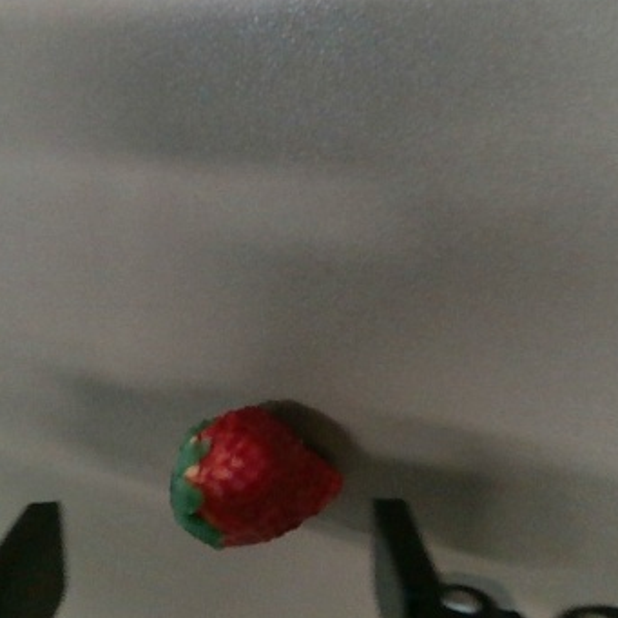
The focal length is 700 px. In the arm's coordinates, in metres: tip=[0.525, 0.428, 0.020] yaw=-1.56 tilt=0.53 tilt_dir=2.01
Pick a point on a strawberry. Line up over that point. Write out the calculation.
Strawberry: at (249, 475)
Spot straight below the gripper: (217, 528)
Offset right in the image ≈ 0.012 m
Offset up in the image ≈ 0.022 m
Image right, in the arm's axes = (cos(yaw), sin(yaw)) = (cos(-1.56), sin(-1.56)) = (0.011, -1.000)
Image up, in the arm's axes = (-sin(yaw), cos(yaw)) = (1.000, 0.011)
Move = offset right · image right + offset up · image up = 0.012 · (0.011, -1.000) + 0.022 · (1.000, 0.011) = (0.022, -0.012) m
Target = tip + move = (0.525, 0.428) + (0.022, -0.012) = (0.547, 0.416) m
Length of the move = √(0.022² + (-0.012)²) = 0.025 m
Lined up already (within 0.02 m)? 0.025 ≥ 0.02, so no
